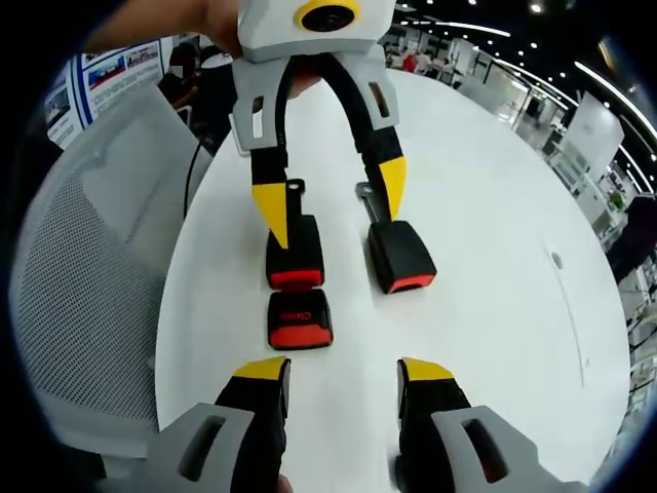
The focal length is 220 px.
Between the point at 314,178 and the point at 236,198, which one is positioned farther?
the point at 314,178

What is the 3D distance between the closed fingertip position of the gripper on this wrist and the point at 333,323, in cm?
6.3

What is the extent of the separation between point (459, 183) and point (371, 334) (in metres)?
0.302

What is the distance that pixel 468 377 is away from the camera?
6.38 inches

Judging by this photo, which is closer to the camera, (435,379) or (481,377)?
(435,379)

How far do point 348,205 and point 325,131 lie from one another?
211 millimetres

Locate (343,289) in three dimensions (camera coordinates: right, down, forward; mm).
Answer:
(8, 33, 207)

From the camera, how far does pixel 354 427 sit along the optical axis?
5.47 inches

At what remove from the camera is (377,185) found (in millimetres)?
144

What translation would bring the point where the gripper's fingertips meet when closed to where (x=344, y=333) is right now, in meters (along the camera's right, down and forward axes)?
(0.004, 0.008, 0.059)

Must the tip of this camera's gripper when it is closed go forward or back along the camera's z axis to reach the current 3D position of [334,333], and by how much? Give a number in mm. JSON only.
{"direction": "forward", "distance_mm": 58}

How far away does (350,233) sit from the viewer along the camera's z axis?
0.243 metres

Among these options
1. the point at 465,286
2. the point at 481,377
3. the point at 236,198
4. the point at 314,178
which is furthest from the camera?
the point at 314,178

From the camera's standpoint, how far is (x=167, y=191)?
0.800ft

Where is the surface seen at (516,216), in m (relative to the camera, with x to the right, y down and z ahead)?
(0.341, -0.072, 0.300)

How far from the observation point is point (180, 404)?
0.418 feet

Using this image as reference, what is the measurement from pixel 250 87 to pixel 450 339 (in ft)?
0.861

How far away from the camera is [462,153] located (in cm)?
39.3

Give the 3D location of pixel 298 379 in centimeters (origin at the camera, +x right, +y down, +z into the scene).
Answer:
(-3.1, 10.4, 16.0)

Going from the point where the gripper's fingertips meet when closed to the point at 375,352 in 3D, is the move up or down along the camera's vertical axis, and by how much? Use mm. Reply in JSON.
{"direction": "down", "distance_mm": 25}

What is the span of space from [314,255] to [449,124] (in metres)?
0.601

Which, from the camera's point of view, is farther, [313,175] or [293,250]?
[313,175]

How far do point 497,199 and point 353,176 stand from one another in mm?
277

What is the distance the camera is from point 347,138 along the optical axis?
14.33 inches

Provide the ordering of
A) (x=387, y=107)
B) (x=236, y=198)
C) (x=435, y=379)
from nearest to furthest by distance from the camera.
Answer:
1. (x=435, y=379)
2. (x=387, y=107)
3. (x=236, y=198)

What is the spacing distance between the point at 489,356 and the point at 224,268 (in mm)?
300

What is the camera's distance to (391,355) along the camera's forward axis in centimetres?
17.5
